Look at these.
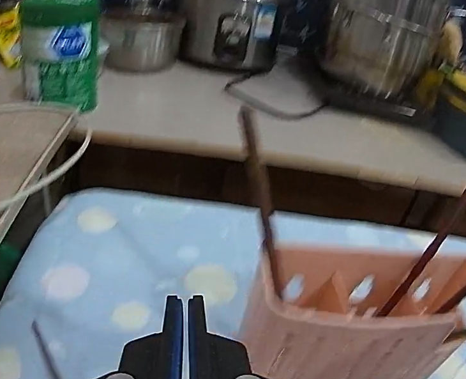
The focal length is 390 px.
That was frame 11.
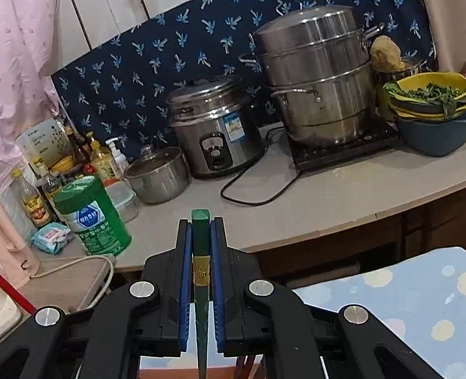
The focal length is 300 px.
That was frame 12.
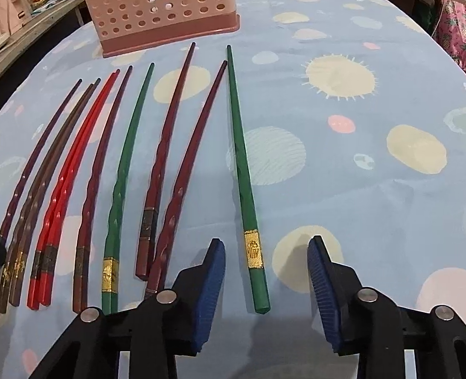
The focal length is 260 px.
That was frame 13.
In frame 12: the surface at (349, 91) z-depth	643mm
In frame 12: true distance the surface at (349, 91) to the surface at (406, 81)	204mm
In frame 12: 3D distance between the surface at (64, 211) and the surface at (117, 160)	473mm
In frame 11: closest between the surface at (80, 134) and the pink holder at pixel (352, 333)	The pink holder at pixel (352, 333)
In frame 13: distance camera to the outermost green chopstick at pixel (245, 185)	146mm
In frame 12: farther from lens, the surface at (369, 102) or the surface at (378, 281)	The surface at (369, 102)
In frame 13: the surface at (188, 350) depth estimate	68mm
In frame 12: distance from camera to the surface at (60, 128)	1085mm
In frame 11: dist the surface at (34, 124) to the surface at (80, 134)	76mm
